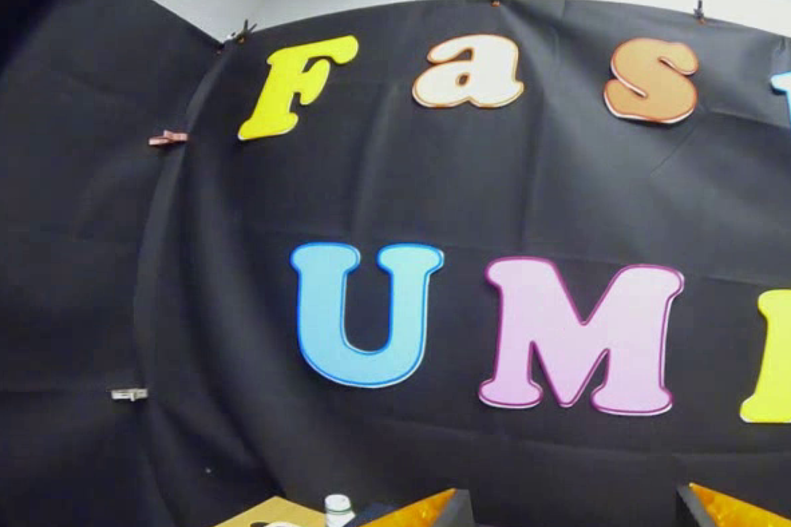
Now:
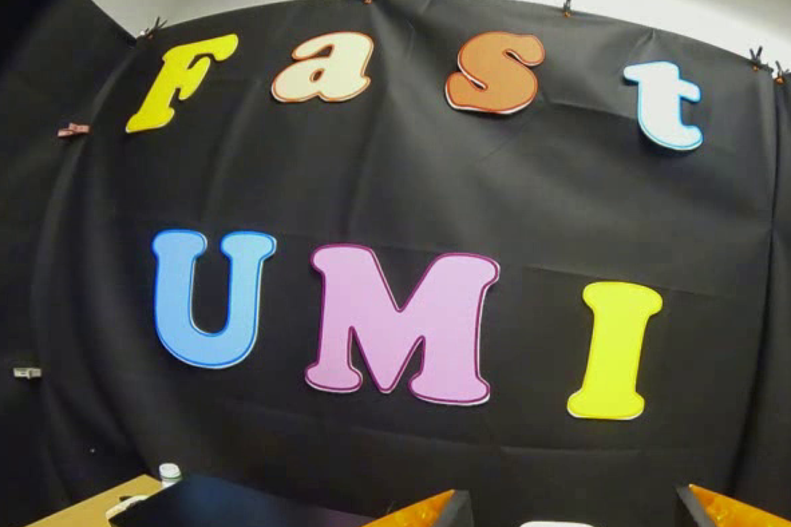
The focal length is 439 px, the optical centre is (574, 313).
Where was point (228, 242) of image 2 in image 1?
[386, 256]
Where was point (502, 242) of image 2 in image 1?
[681, 253]
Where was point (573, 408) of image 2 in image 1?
[745, 414]
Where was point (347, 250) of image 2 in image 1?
[525, 263]
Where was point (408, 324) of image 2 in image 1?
[593, 337]
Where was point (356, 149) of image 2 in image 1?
[522, 157]
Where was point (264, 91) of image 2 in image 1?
[404, 96]
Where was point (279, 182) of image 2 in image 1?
[437, 192]
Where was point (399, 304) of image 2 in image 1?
[583, 317]
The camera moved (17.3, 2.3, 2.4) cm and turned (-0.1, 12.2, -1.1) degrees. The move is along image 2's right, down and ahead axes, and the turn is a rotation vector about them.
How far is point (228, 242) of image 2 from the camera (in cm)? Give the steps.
Match in image 1: (386, 256)
Lens distortion: too large to triangulate
Estimated depth ≈ 67.8 cm
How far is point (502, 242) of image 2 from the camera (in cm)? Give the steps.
Match in image 1: (681, 253)
Lens distortion: too large to triangulate
Estimated depth ≈ 83.8 cm
